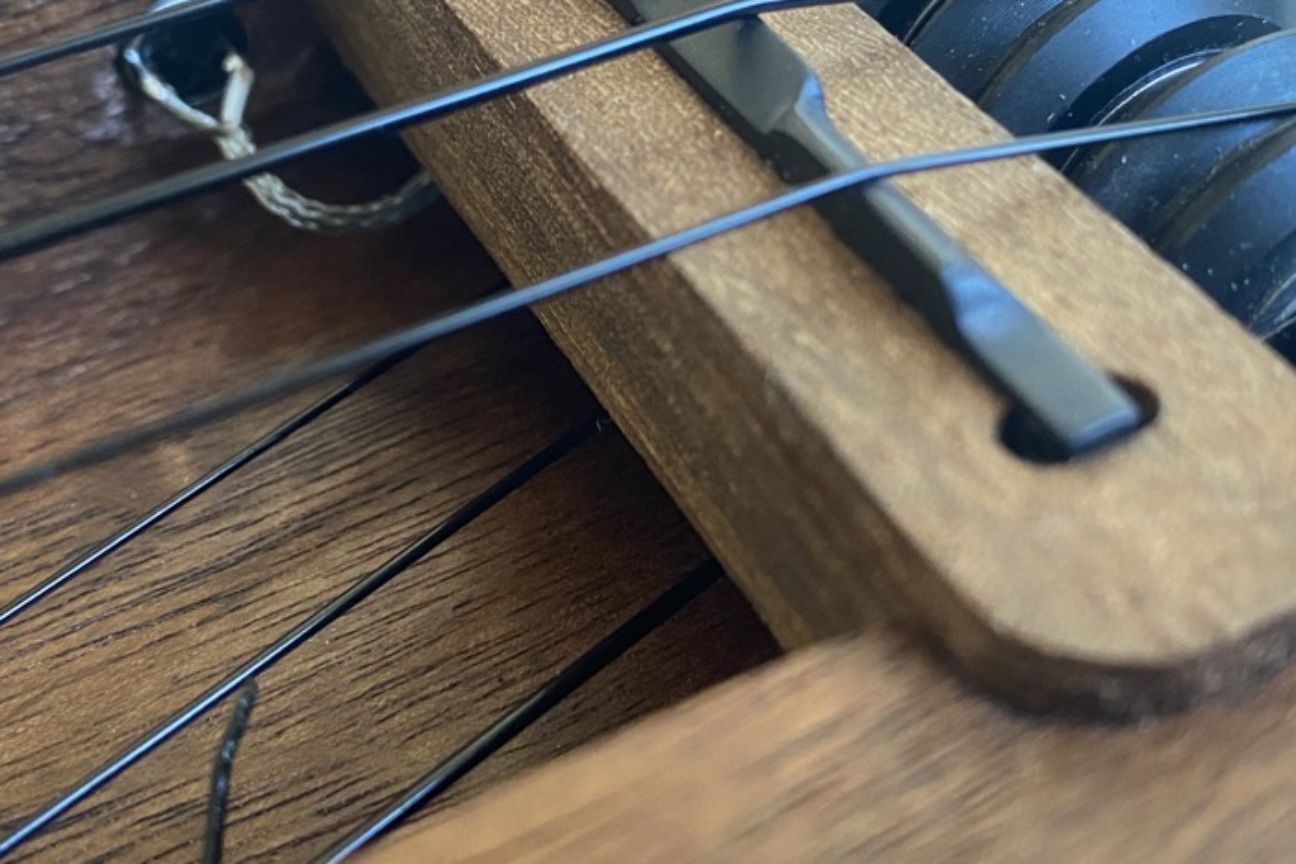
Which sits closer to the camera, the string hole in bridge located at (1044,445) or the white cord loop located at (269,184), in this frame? The string hole in bridge
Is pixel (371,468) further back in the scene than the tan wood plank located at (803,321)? Yes
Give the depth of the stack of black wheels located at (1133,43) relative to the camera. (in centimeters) 13.9 cm
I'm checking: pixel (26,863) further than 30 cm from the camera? No
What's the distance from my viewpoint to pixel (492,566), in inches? 5.8 in
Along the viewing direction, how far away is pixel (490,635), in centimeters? 14.5 cm
